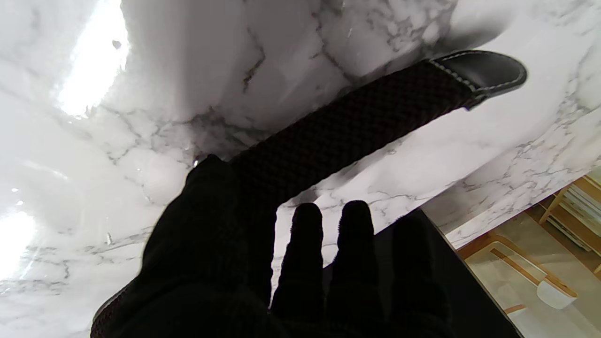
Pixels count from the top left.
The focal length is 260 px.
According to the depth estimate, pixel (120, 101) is 0.09 m from the camera.
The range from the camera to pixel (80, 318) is 0.18 m.
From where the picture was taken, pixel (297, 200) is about 0.17 m away.
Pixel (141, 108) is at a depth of 0.09 m.
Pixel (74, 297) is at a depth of 0.16 m.
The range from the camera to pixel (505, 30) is 0.12 m.
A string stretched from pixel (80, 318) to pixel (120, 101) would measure 0.19 m.
